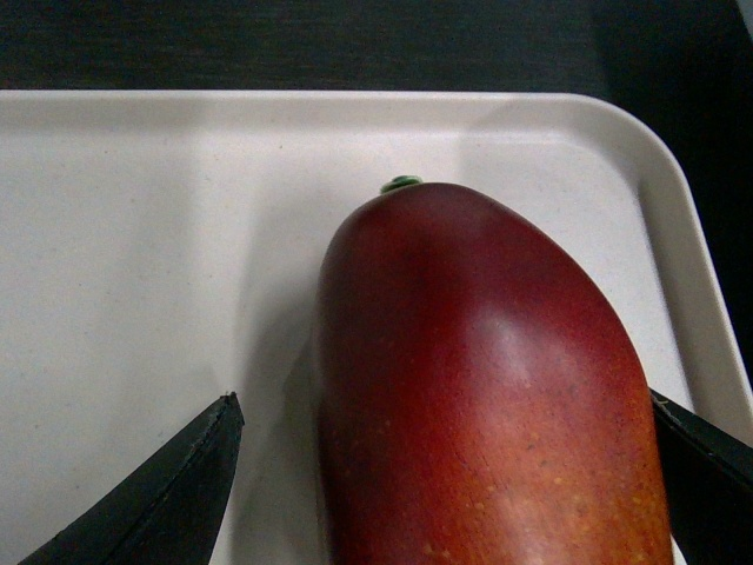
1. After a quarter turn to the right, which edge would the beige tray at (x=142, y=236) be closer to, the top or bottom?
Top.
2. If the camera turned away from the beige tray at (x=142, y=236) by mistake, from which edge of the view would the beige tray at (x=142, y=236) leave, right or left?
Left.
